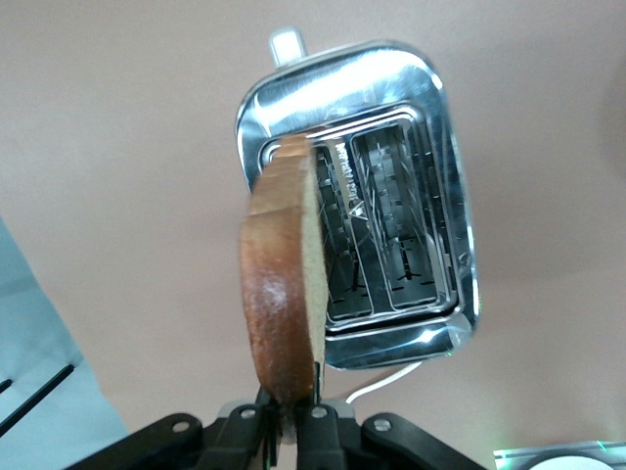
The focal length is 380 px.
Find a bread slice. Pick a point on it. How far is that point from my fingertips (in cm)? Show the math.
Where the fingertips would meet: at (292, 382), depth ≈ 16.4 cm
Bread slice: at (281, 284), depth ≈ 12.3 cm
Ahead = object depth - fingertip depth = 12.3 - 16.4 = -4.1 cm
Right of the fingertips ≈ -0.1 cm
Down from the fingertips ≈ -4.8 cm
Straight-line distance = √(ahead² + right² + down²) = √((-4.1)² + (-0.1)² + (-4.8)²) = 6.3 cm
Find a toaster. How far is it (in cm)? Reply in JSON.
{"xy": [400, 236], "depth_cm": 28.7}
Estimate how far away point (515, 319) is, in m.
0.488
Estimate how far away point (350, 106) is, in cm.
24.9
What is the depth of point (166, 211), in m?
0.491
